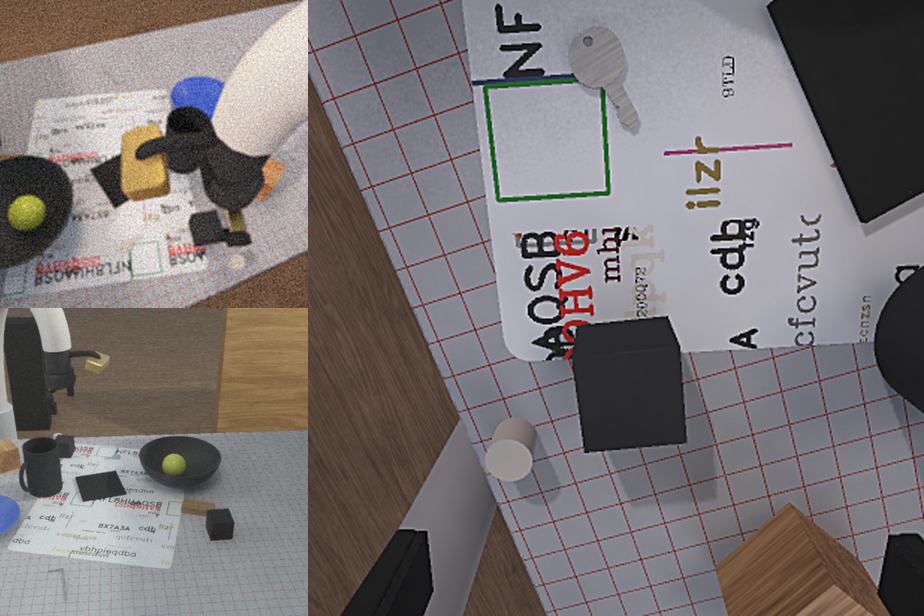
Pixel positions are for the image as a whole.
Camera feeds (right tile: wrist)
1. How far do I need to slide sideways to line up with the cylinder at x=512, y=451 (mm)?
Estimate: 55 mm to the left.
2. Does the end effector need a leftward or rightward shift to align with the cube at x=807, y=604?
Right!
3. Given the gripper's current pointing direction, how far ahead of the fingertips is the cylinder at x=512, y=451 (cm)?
It's 12.0 cm.
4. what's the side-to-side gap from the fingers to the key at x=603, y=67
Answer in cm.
1.2 cm to the left, more or less.
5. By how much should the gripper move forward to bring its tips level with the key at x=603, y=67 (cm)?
Looks like 13.8 cm.
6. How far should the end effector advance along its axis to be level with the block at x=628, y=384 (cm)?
I'd say 9.7 cm.
